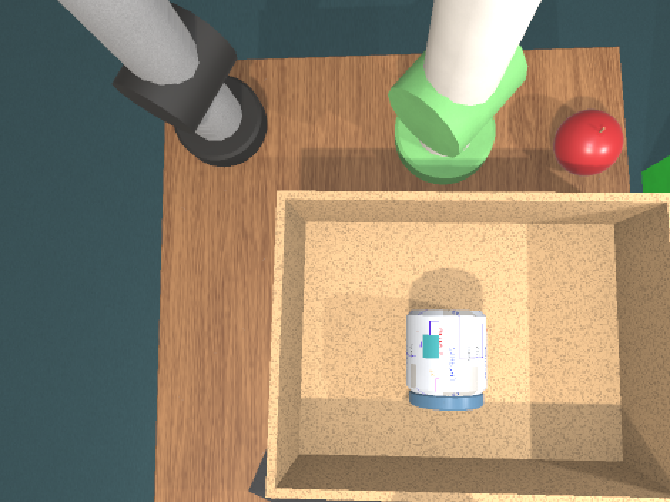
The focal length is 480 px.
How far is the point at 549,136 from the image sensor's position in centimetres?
59.4

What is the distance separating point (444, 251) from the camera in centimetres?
58.7

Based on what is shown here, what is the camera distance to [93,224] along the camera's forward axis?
4.302ft

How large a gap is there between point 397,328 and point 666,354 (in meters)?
0.286

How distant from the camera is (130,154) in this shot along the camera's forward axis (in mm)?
1326

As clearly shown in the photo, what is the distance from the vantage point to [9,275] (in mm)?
1319

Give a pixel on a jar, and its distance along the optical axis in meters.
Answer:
[446,358], 0.484 meters

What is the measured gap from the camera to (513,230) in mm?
580

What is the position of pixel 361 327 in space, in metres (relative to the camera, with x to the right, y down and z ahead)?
(0.033, 0.094, 0.587)

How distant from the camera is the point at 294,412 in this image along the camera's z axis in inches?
21.58

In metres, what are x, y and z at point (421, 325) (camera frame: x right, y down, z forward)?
(0.092, 0.080, 0.503)

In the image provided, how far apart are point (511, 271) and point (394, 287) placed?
5.71 inches

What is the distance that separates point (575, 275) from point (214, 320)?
448mm

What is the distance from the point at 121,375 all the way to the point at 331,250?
88.6 cm

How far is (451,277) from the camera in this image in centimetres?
58.2
